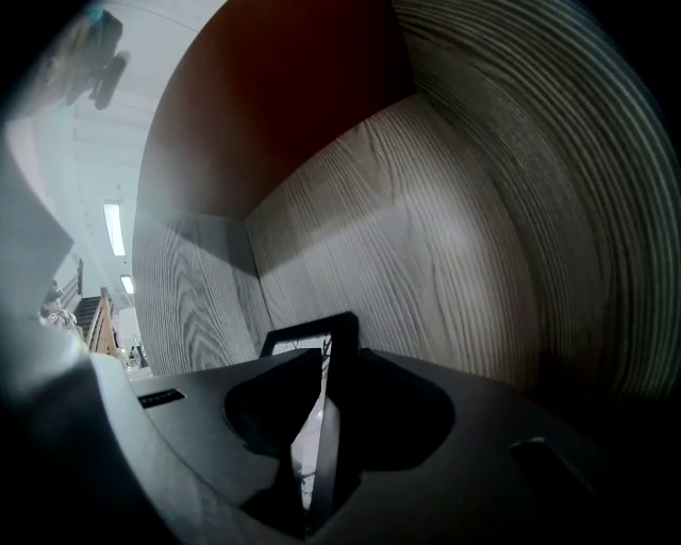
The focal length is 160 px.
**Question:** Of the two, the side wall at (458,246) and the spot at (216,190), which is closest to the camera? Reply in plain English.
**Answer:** Of the spot at (216,190) and the side wall at (458,246), the one nearer the lens is the side wall at (458,246).

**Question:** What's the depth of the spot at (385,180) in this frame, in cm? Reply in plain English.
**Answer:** From where the picture was taken, the spot at (385,180) is about 11.7 centimeters away.

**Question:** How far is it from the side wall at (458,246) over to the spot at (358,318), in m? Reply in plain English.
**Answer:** The distance separating the side wall at (458,246) and the spot at (358,318) is roughly 0.097 meters.

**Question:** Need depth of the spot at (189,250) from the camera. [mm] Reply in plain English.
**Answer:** The z-distance from the camera to the spot at (189,250) is 134 millimeters.

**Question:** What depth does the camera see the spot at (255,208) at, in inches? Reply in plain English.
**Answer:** The spot at (255,208) lies at roughly 7.7 inches from the camera.

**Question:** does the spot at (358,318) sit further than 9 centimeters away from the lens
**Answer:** Yep.

